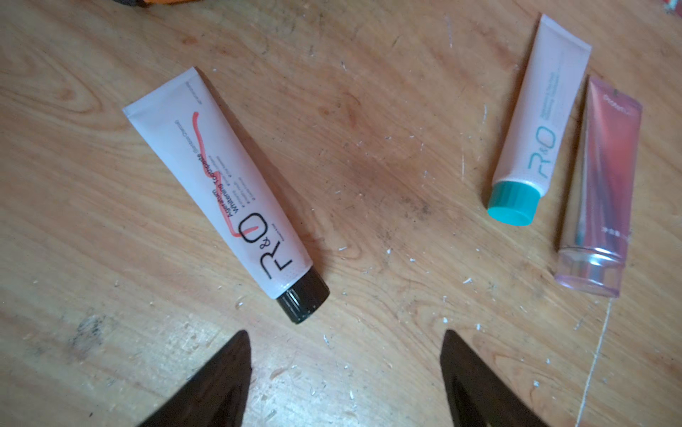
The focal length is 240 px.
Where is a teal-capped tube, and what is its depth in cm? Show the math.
Position in the image: (535, 122)
Endpoints: (513, 115), (565, 131)
Size in pixels = sqrt((565 - 513)^2 + (131 - 115)^2) = 54 px
Actual size ≈ 3.9 cm
Depth = focal length * actual size / size in pixels = 240 * 3.9 / 54 = 17.3 cm
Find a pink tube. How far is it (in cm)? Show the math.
Position in the image: (601, 185)
Endpoints: (585, 291), (620, 92)
Size in pixels = sqrt((620 - 585)^2 + (291 - 92)^2) = 202 px
Actual size ≈ 16.6 cm
Depth = focal length * actual size / size in pixels = 240 * 16.6 / 202 = 19.7 cm
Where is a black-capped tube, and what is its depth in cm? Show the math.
Position in the image: (229, 185)
Endpoints: (157, 89), (324, 300)
Size in pixels = sqrt((324 - 157)^2 + (300 - 89)^2) = 269 px
Actual size ≈ 16.0 cm
Depth = focal length * actual size / size in pixels = 240 * 16.0 / 269 = 14.3 cm
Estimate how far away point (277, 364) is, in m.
0.16
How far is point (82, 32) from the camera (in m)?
0.15
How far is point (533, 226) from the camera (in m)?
0.19
